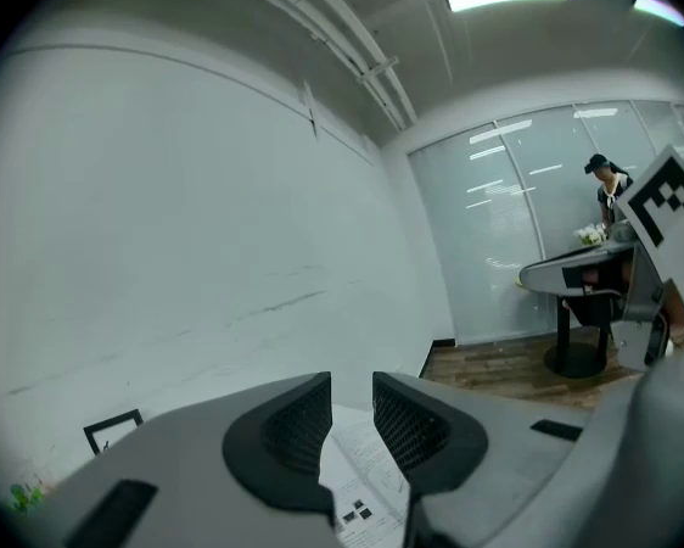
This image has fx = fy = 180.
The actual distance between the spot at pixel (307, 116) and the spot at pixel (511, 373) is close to 250.2 cm.
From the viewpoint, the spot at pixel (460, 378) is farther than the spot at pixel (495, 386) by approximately 28.7 cm.
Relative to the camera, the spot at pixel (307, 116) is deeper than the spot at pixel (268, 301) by 42.1 cm.
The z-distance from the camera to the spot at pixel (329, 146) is 114.4 cm.
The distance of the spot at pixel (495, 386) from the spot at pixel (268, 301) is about 170.2 cm.
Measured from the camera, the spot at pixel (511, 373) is 106.3 cm away.
